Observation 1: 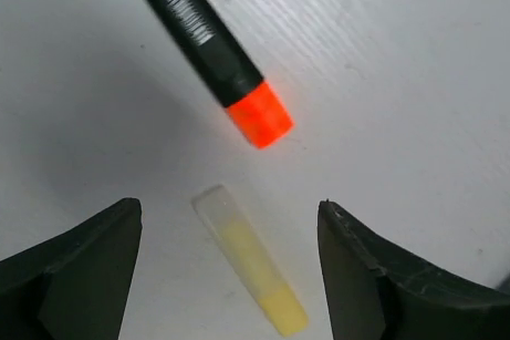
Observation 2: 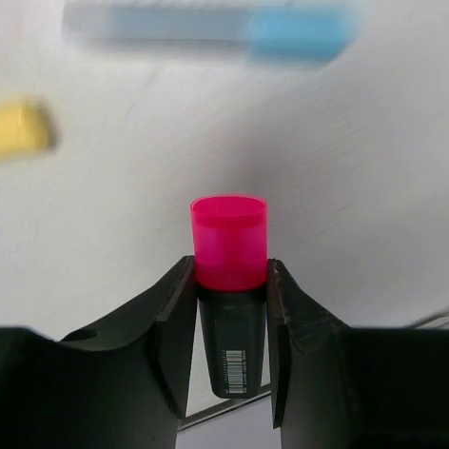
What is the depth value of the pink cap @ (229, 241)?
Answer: From the viewpoint of this photo, the pink cap @ (229, 241) is 12.4 cm away.
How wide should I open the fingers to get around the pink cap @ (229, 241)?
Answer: The breadth of the pink cap @ (229, 241) is about 2.6 cm.
